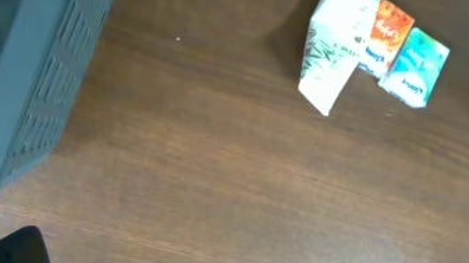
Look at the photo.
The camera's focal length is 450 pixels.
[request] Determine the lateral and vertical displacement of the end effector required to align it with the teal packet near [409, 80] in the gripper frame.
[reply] You'd move 14.5 cm right and 13.2 cm down.
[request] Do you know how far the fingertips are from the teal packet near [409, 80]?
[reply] It's 42.1 cm.
